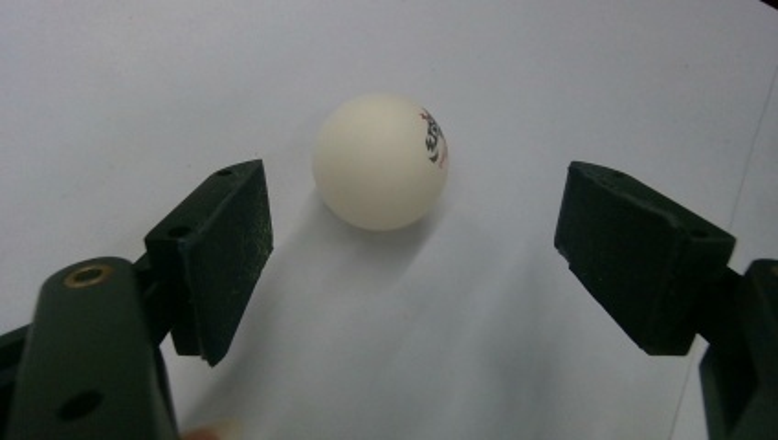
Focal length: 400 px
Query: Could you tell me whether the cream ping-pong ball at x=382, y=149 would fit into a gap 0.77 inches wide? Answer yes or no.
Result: no
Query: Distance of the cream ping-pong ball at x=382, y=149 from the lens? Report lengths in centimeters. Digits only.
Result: 10.1
